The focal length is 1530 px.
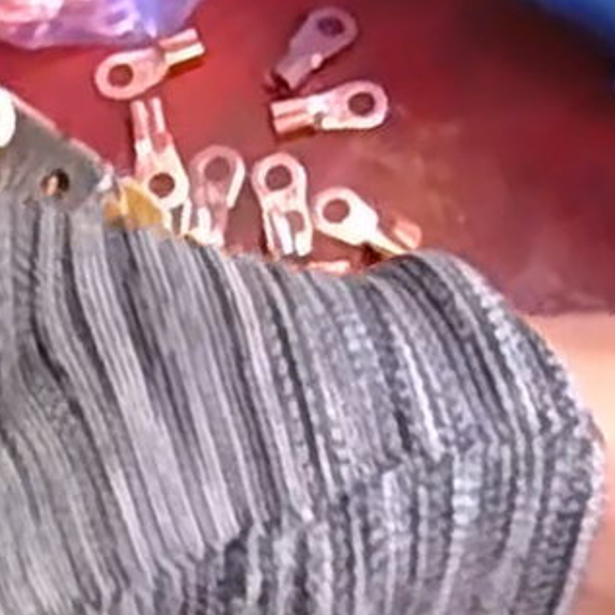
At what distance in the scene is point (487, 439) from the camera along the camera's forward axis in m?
0.185

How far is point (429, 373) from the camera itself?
18.6cm

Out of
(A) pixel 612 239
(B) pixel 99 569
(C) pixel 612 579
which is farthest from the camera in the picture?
(A) pixel 612 239

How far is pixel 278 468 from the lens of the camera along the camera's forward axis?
0.577ft

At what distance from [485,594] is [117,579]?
0.053 m

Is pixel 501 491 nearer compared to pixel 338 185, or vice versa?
pixel 501 491

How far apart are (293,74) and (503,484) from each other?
172 millimetres

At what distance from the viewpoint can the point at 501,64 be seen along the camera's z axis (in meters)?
0.345

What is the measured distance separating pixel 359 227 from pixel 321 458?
15.4 centimetres

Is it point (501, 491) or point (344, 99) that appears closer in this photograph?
point (501, 491)

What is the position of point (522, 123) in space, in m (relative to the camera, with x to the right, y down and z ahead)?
(0.048, -0.041, 0.339)

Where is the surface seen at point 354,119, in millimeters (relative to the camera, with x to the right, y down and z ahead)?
(10, -42, 340)

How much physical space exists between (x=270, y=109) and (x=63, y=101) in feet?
0.155

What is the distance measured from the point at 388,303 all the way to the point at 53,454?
4.7cm

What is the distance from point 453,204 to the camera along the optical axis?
0.332 metres

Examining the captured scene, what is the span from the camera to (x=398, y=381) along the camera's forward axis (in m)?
0.184

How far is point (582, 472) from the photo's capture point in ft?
0.613

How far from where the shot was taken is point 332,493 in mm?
177

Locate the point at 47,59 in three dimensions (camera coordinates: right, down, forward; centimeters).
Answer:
(-6.0, -5.7, 34.9)

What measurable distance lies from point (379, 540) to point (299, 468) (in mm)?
13

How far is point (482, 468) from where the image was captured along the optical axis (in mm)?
185

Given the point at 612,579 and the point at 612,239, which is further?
the point at 612,239

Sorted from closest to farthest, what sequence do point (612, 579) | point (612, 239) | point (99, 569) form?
point (99, 569), point (612, 579), point (612, 239)
